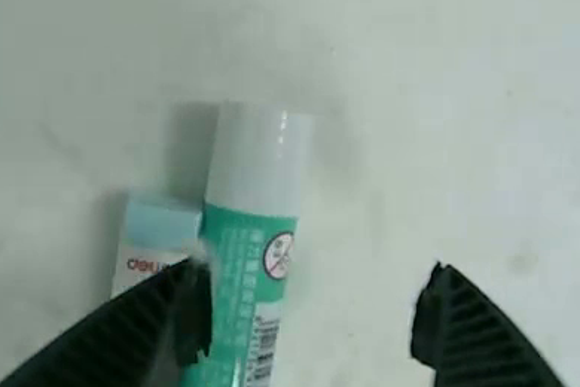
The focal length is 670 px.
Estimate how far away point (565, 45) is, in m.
0.156
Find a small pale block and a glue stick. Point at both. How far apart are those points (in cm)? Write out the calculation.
Small pale block: pixel (152, 243), depth ≈ 13.6 cm
Glue stick: pixel (238, 316), depth ≈ 13.4 cm
Difference across the image ≈ 2.3 cm
Depth difference = 13.6 − 13.4 = 0.2 cm
Straight-line distance = √(difference across the image² + depth difference²) = √(2.3² + 0.2²) = 2.3 cm
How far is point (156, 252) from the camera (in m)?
0.136
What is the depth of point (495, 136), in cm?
15.7
